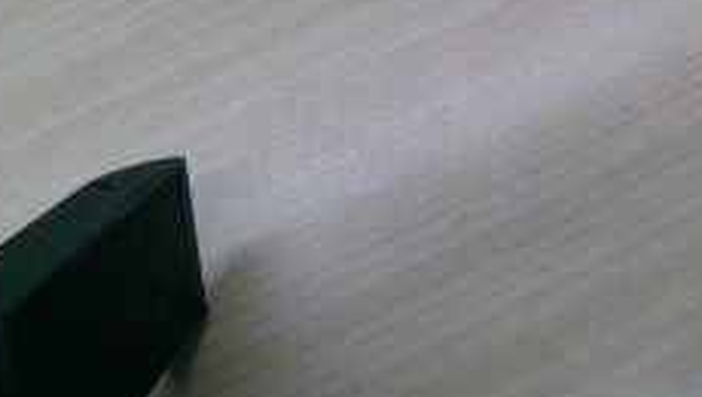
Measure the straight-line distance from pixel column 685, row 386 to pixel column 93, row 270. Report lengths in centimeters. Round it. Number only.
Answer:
10
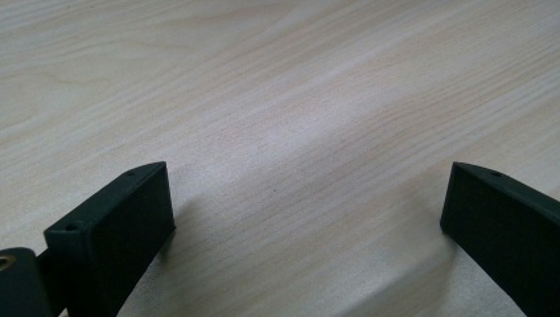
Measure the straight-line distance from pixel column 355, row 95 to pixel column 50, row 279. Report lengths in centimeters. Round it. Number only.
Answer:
15
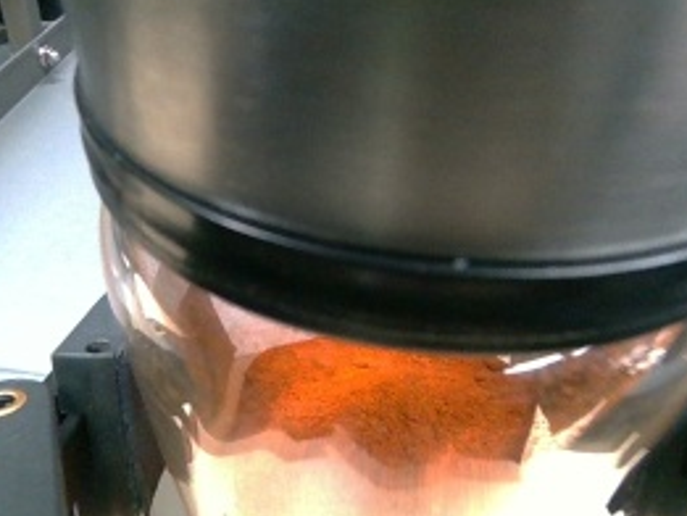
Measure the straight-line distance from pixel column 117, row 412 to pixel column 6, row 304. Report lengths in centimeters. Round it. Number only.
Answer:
13
